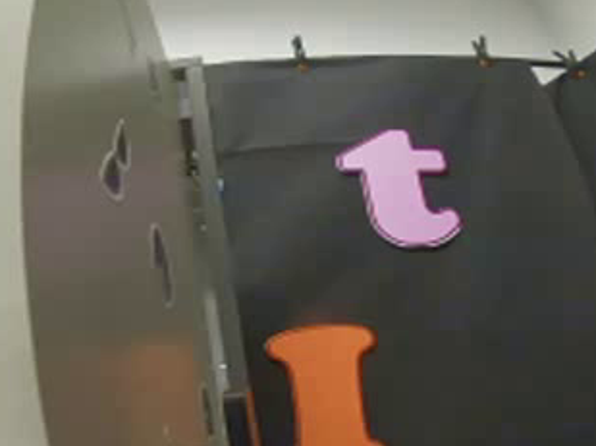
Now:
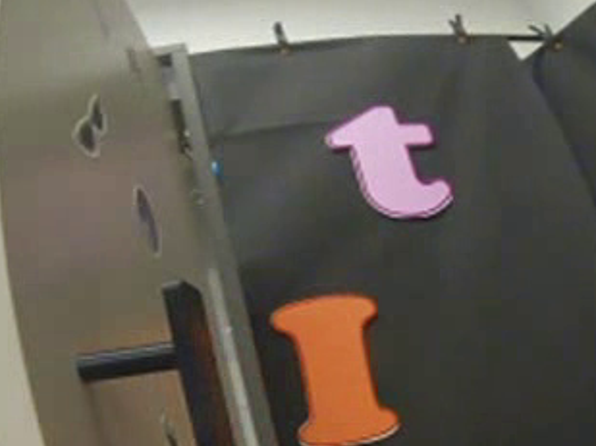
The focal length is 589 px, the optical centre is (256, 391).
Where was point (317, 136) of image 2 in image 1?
[327, 157]
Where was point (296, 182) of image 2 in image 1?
[301, 205]
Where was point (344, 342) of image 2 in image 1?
[338, 372]
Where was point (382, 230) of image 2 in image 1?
[387, 259]
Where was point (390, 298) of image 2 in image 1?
[388, 328]
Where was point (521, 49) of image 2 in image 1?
[543, 75]
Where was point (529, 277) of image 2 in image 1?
[531, 313]
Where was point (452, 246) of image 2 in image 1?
[456, 277]
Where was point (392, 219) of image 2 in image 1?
[398, 247]
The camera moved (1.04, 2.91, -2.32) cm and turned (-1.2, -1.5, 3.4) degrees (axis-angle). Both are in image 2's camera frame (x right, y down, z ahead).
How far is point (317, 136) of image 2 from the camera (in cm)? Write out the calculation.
Match in image 1: (327, 157)
Lens distortion: too large to triangulate
Estimated depth ≈ 99.8 cm
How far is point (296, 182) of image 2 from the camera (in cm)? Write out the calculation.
Match in image 1: (301, 205)
Lens distortion: too large to triangulate
Estimated depth ≈ 100.2 cm
